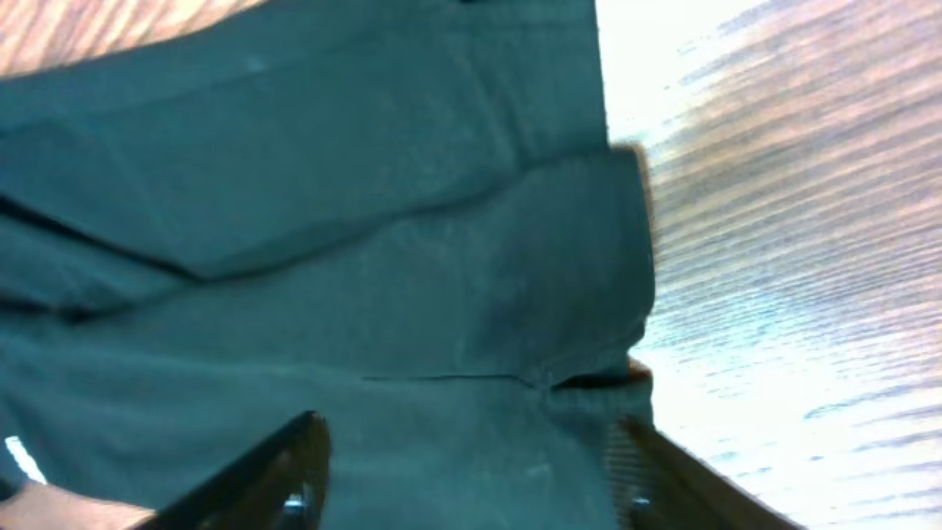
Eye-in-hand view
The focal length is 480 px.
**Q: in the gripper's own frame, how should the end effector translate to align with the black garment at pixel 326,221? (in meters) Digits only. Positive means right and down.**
(-0.06, +0.00)

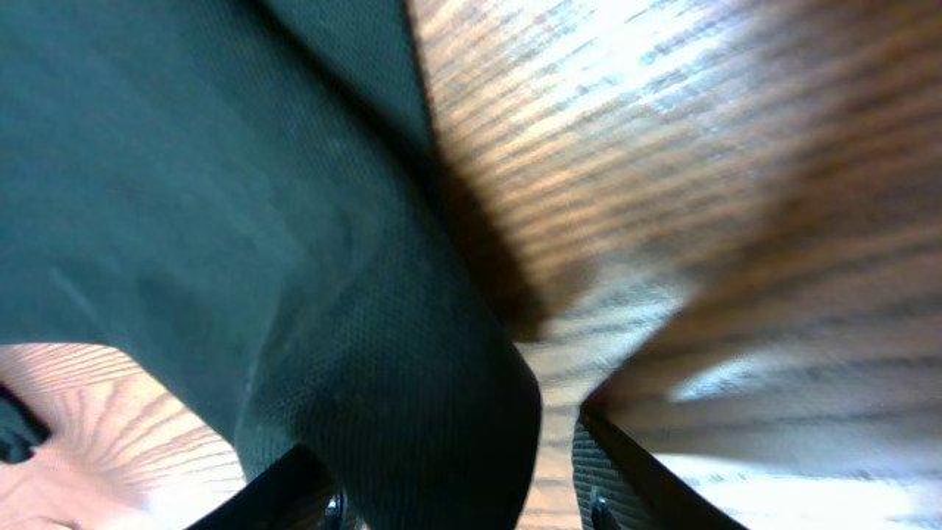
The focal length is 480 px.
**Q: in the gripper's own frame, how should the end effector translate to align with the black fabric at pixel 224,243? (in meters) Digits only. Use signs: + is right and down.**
(-0.06, -0.03)

